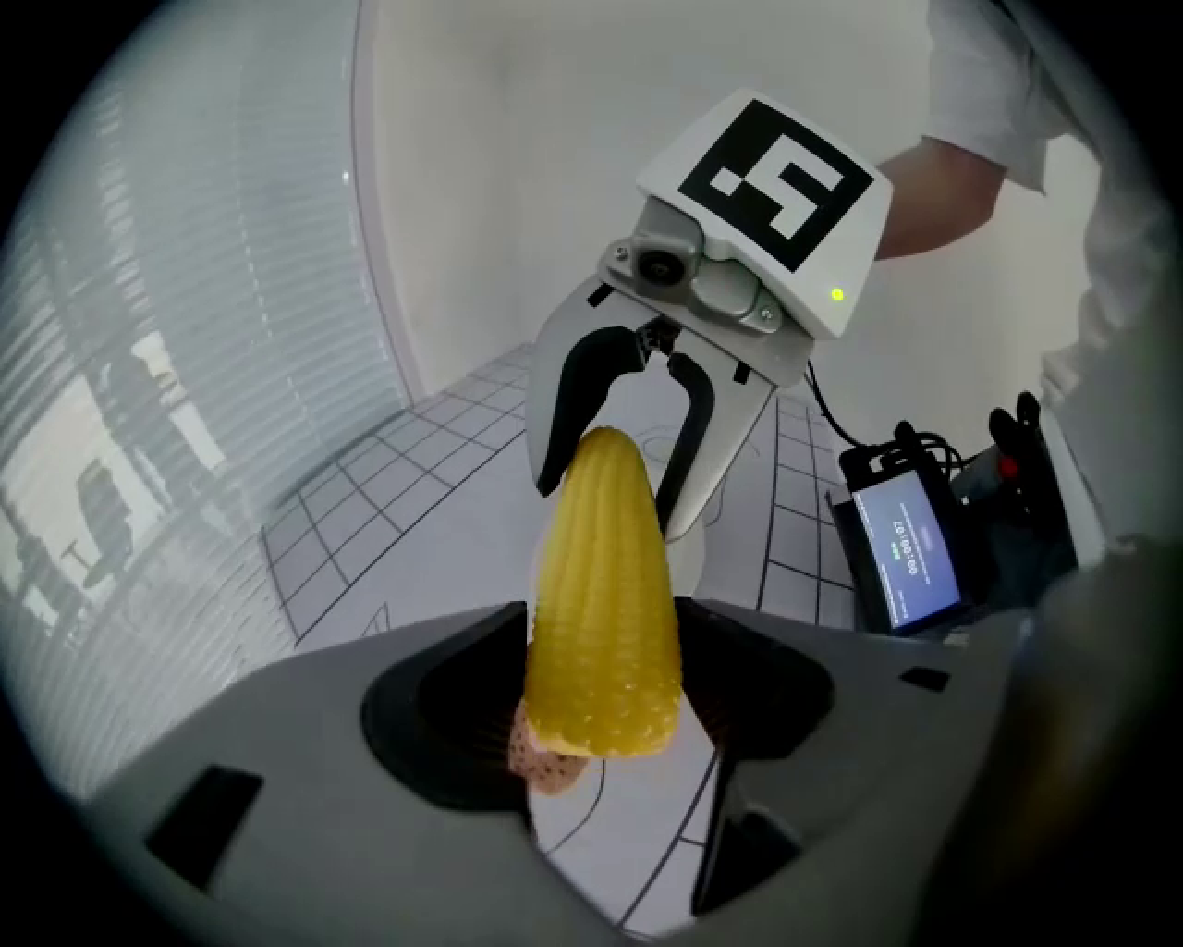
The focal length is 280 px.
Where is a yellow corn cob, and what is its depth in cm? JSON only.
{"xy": [605, 655], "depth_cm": 6.6}
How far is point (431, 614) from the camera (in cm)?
17.9
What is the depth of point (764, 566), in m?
0.203
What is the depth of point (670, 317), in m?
0.114
